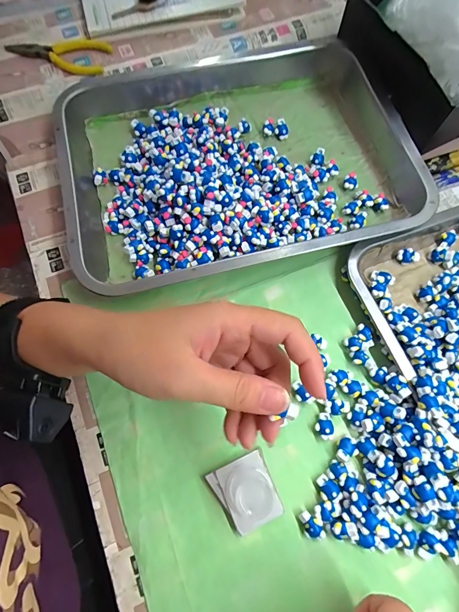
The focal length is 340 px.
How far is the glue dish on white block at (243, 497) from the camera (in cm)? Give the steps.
Opposite edges: (231, 462), (263, 525)
Actual span ≈ 5.6 cm
Span in the image = √((263 − 231)² + (525 − 462)²) = 71 px
Depth = focal length × actual span ÷ span in the image = 340 × 5.6 ÷ 71 = 26.8 cm
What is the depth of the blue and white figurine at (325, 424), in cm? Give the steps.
Opposite edges: (324, 412), (324, 440)
Actual span ≈ 2.4 cm
Span in the image = 440 − 412 = 28 px
Depth = focal length × actual span ÷ span in the image = 340 × 2.4 ÷ 28 = 29.1 cm
